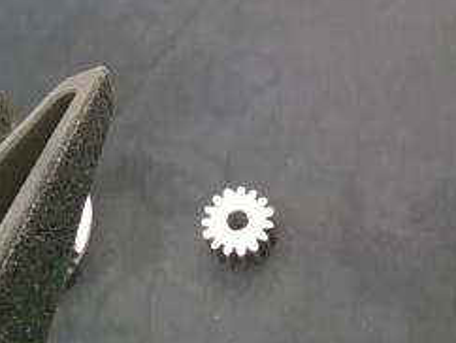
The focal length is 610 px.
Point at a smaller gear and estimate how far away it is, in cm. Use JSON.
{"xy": [240, 228], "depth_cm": 45.2}
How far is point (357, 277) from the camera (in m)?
0.438
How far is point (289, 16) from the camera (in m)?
0.568
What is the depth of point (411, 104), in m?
0.512
